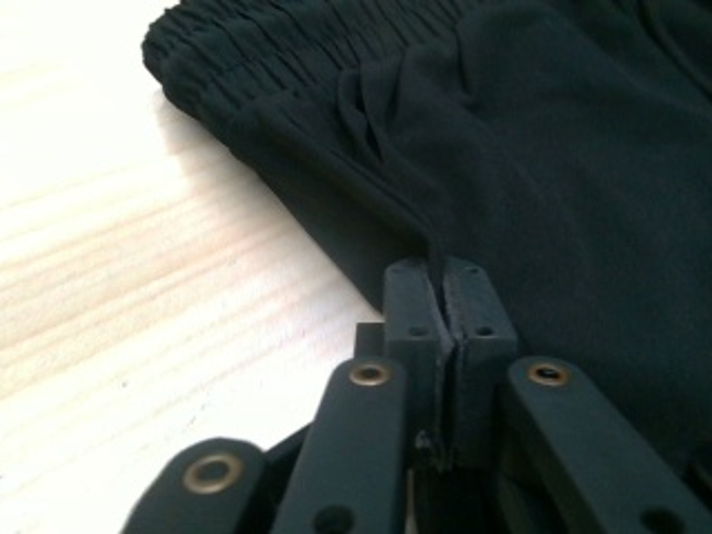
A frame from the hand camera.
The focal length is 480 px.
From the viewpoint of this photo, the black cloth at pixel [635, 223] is 0.138 metres away.
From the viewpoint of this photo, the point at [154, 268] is 0.129 metres away.
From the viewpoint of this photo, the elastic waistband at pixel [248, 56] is 0.159 metres away.
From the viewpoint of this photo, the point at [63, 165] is 0.144 metres away.
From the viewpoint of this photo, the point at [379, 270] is 0.115 metres away.
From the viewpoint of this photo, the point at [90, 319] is 0.121 metres away.
